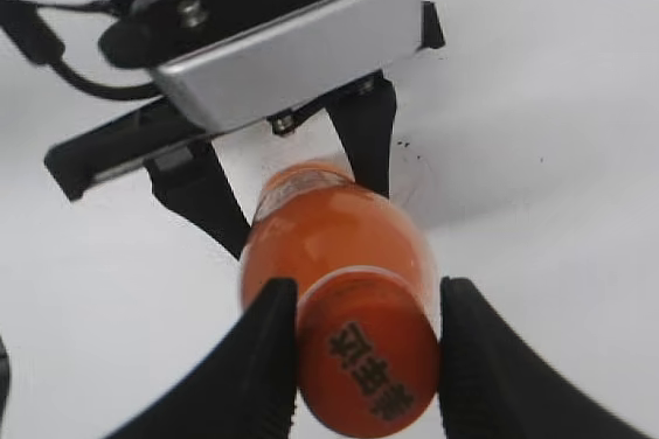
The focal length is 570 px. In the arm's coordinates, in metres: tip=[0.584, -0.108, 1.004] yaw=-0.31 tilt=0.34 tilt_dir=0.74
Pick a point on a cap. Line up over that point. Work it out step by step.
Cap: at (372, 361)
Going straight down, the gripper lands at: (371, 327)
Gap right in the picture ≈ -0.003 m
Gap up in the picture ≈ -0.002 m
Picture right, in the arm's axes = (cos(yaw), sin(yaw)) = (cos(-0.31), sin(-0.31)) = (0.952, -0.305)
Picture up, in the arm's axes = (-sin(yaw), cos(yaw)) = (0.305, 0.952)
Move = gap right × picture right + gap up × picture up = -0.003 × (0.952, -0.305) + (-0.002) × (0.305, 0.952) = (-0.003, -0.001) m
New position = tip + move = (0.584, -0.108) + (-0.003, -0.001) = (0.581, -0.109) m
Distance to move = √((-0.003)² + (-0.001)²) = 0.003 m
Lined up already (within 0.02 m)? 0.003 < 0.02, so yes
